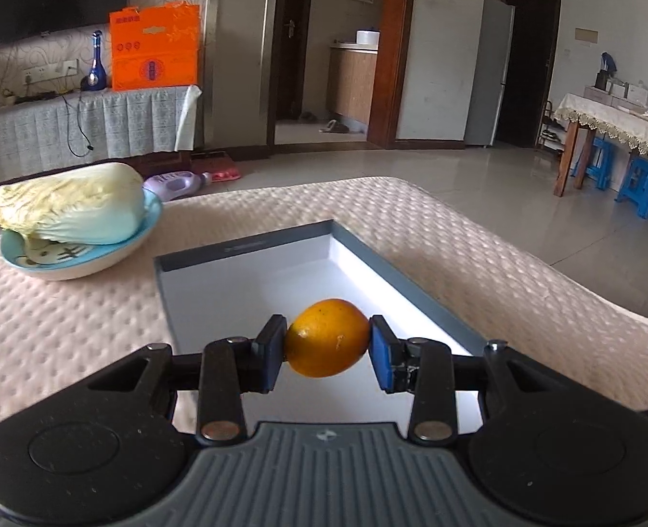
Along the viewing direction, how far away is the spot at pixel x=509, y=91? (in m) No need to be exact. 3.4 meters
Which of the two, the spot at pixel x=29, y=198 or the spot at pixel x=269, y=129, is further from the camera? the spot at pixel x=269, y=129
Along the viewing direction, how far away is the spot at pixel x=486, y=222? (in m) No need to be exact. 1.8 meters
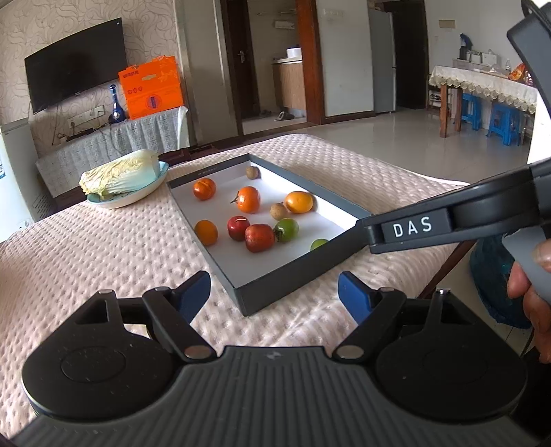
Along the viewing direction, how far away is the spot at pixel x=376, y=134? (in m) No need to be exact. 2.4 meters
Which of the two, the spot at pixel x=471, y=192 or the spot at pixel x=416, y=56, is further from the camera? the spot at pixel x=416, y=56
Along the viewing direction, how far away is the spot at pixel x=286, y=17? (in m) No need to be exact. 3.0 meters
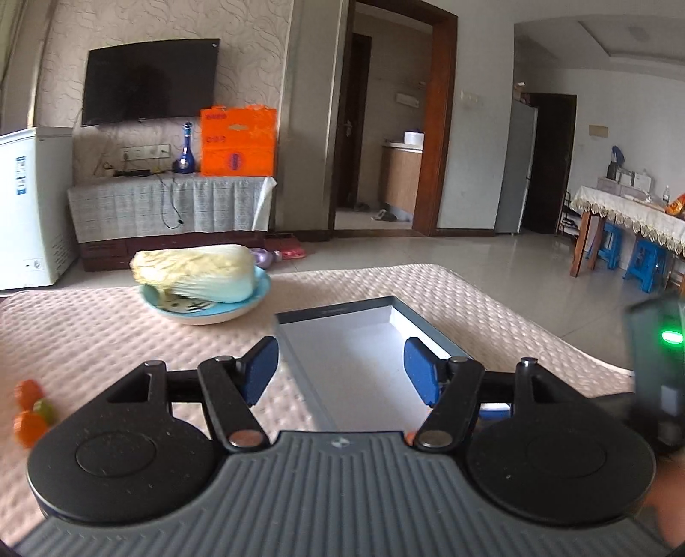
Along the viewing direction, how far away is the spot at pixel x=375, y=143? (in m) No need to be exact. 3.5 meters
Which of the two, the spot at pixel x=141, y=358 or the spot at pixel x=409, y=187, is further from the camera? the spot at pixel x=409, y=187
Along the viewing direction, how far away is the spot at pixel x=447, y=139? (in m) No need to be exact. 2.5 meters
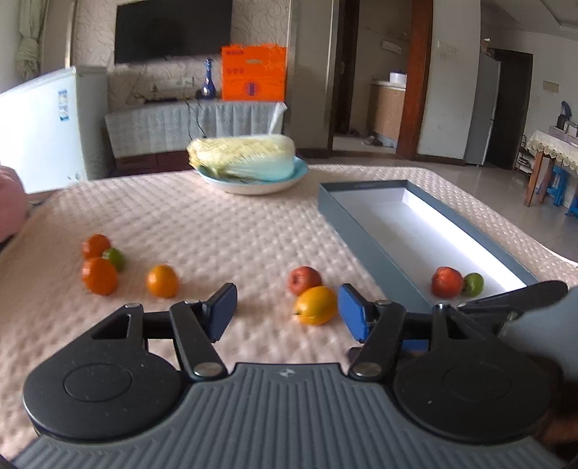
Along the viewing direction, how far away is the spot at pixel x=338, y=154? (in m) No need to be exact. 2.5 meters
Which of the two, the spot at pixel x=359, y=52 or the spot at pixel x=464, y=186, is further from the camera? the spot at pixel x=359, y=52
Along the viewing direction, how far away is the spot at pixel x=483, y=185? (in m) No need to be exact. 2.3 meters
